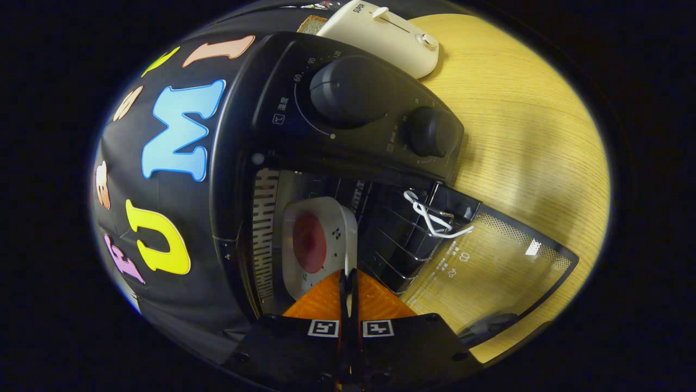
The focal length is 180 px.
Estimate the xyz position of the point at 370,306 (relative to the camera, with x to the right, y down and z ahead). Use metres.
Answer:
(0.010, 0.073, 0.084)

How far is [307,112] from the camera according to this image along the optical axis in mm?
64

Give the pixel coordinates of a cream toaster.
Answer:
(389, 35)

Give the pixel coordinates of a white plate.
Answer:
(318, 245)

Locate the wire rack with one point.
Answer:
(402, 239)

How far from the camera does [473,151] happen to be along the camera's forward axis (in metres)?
0.13

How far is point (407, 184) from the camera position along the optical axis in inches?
4.97

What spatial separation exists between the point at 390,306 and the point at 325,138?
0.360ft

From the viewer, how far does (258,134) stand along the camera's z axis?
5.8 centimetres

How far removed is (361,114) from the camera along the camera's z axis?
64 millimetres

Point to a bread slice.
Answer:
(311, 24)

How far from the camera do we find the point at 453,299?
11.6 cm

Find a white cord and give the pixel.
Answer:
(429, 218)

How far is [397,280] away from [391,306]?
7.0 cm

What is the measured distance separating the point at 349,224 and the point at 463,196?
3.74 inches

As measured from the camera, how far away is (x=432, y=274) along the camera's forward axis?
0.15 metres

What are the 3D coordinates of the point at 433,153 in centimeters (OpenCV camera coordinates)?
(5.1, -3.3, 9.9)

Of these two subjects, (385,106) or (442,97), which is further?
(442,97)

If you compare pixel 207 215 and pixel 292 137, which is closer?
pixel 292 137

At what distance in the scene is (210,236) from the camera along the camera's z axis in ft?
1.28

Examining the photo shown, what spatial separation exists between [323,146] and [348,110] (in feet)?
0.07

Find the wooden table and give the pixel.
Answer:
(533, 141)

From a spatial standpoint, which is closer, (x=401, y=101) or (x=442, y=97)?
(x=401, y=101)
